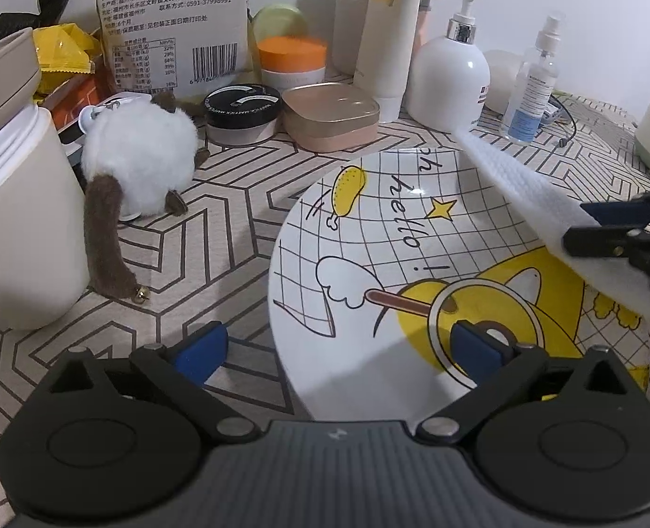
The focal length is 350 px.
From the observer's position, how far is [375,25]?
236mm

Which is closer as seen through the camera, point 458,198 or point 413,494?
point 413,494

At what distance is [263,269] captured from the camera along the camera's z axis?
0.608 ft

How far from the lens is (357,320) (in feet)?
0.52

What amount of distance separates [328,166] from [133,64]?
190mm

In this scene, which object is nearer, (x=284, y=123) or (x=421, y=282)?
(x=421, y=282)

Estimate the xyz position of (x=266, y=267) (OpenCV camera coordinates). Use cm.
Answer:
(-3.2, 0.2, 18.7)

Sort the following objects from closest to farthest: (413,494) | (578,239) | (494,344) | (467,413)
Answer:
(413,494) → (467,413) → (494,344) → (578,239)

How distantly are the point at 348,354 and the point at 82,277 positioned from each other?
0.475 ft

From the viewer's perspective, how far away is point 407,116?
31.0 centimetres

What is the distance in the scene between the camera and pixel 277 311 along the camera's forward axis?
13.1 cm

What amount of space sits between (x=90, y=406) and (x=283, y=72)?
0.942ft

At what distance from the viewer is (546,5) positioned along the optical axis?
34.8 centimetres

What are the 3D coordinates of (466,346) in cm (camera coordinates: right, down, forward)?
(5.4, 3.2, 12.5)

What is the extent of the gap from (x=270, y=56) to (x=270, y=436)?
29.1cm

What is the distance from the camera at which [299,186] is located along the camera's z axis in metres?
0.23

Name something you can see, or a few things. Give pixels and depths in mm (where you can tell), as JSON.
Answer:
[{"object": "spray bottle", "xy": [536, 81], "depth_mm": 246}, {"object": "black-lidded jar", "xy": [243, 111], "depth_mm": 240}, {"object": "white cup", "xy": [13, 217]}, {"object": "white pump bottle", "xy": [449, 81], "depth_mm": 258}, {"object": "white plate", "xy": [379, 254], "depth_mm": 185}, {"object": "pink-gold case", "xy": [332, 116], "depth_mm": 244}]

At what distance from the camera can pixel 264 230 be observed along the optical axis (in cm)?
20.4
